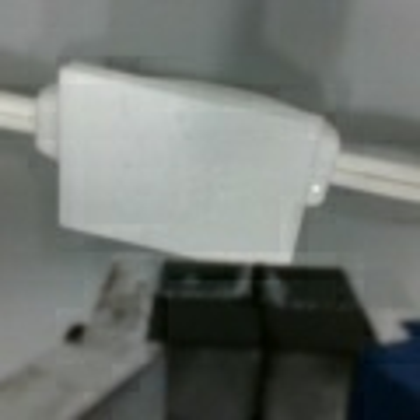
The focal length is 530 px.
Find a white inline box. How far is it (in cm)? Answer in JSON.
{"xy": [187, 166], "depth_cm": 9.0}
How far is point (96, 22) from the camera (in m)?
0.103
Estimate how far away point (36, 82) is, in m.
0.107
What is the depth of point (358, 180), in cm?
10.9
